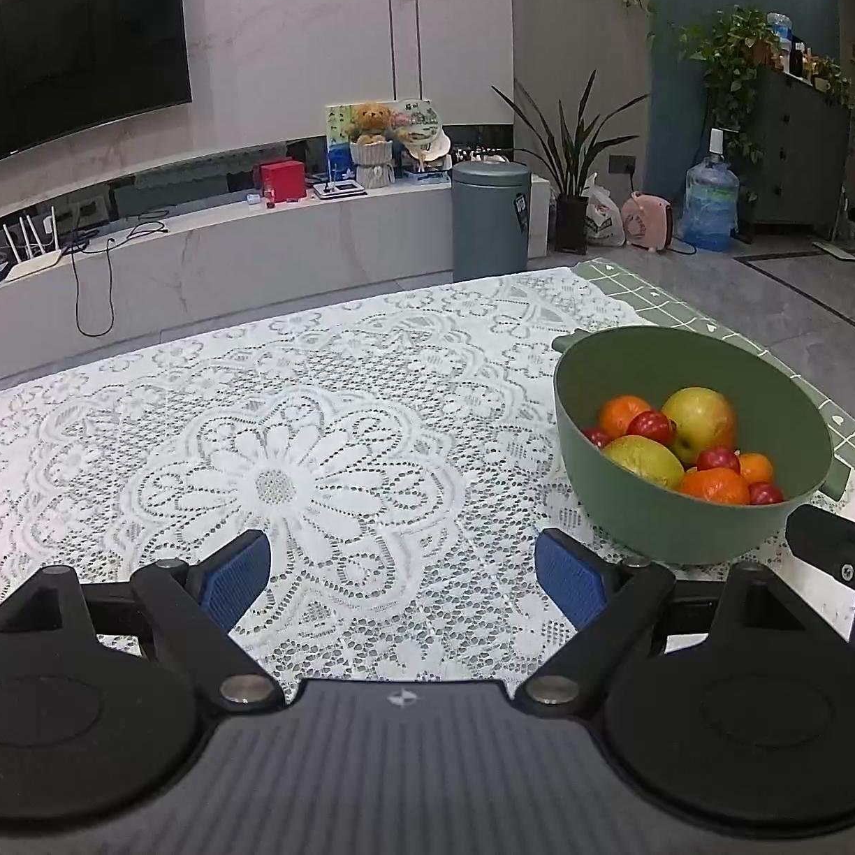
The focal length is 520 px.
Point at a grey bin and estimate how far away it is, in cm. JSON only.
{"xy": [490, 191], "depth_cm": 144.5}
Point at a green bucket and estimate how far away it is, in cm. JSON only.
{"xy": [649, 361], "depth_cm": 37.5}
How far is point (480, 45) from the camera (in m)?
1.600
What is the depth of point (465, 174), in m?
1.465
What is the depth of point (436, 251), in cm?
173.7
